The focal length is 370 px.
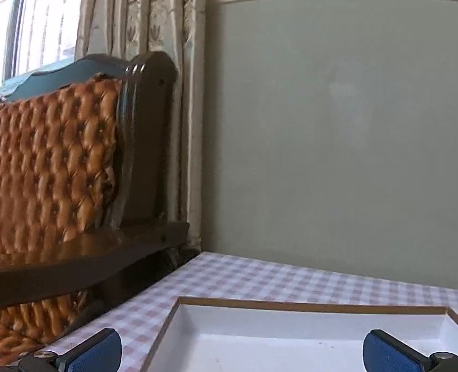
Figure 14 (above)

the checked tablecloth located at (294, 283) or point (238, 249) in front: checked tablecloth located at (294, 283)
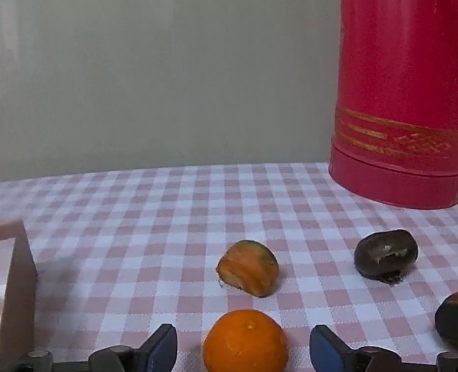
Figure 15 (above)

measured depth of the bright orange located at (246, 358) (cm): 13.9
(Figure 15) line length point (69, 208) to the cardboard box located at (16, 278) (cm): 16.4
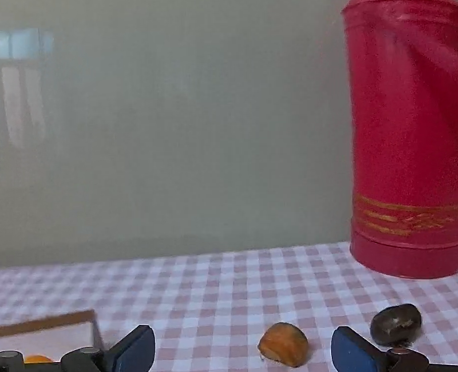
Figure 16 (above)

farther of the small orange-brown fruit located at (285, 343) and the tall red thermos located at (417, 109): tall red thermos
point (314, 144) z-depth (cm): 46.8
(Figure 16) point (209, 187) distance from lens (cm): 48.8
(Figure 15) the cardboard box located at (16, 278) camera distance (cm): 17.5
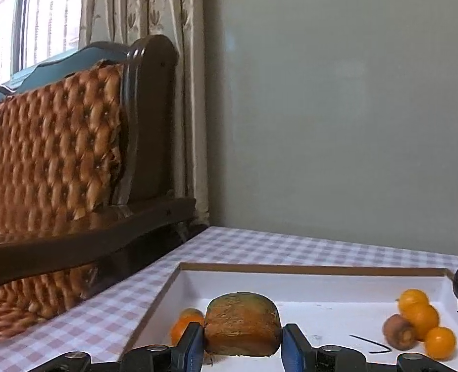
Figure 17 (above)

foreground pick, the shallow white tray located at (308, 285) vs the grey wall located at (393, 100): shallow white tray
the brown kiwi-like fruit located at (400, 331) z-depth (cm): 29.6
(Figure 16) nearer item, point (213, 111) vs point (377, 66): point (377, 66)
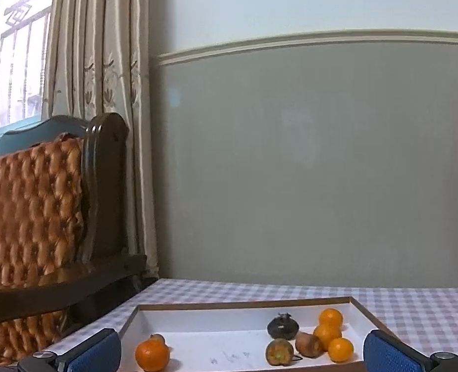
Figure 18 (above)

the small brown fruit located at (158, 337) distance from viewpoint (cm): 43.4
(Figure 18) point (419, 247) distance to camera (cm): 69.9
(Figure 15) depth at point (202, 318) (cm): 19.6
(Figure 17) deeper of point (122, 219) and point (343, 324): point (122, 219)
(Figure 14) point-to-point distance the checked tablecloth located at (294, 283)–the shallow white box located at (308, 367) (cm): 24.4
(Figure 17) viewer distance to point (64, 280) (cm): 64.5
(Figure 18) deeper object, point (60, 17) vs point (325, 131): point (60, 17)
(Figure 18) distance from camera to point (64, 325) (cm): 66.4
